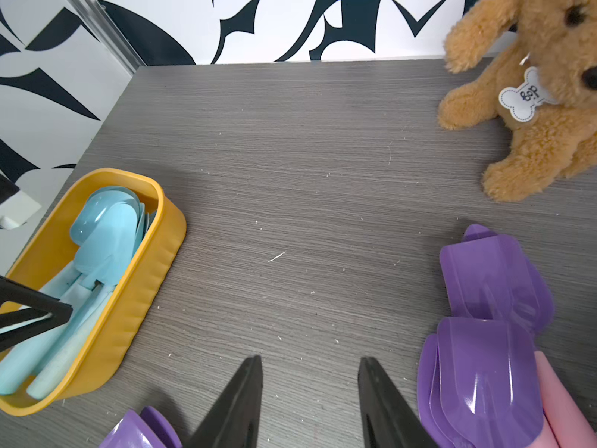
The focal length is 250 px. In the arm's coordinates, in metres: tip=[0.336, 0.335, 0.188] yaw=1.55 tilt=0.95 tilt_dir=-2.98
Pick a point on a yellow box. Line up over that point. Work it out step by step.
Yellow box: at (50, 251)
Spot straight below the gripper: (357, 365)
Gap right in the picture ≈ -0.377 m
Gap up in the picture ≈ 0.116 m
Picture right, in the arm's axes = (cos(yaw), sin(yaw)) = (cos(1.55), sin(1.55)) = (0.021, 1.000)
Picture up, in the arm's axes = (-sin(yaw), cos(yaw)) = (-1.000, 0.021)
Move = gap right * picture right + gap up * picture up = -0.377 * (0.021, 1.000) + 0.116 * (-1.000, 0.021) = (-0.124, -0.375) m
New position = tip + move = (0.336, 0.335) + (-0.124, -0.375) = (0.212, -0.040) m
Distance to move = sqrt((-0.124)^2 + (-0.375)^2) = 0.395 m
Lined up already (within 0.02 m)? 0.395 >= 0.02, so no
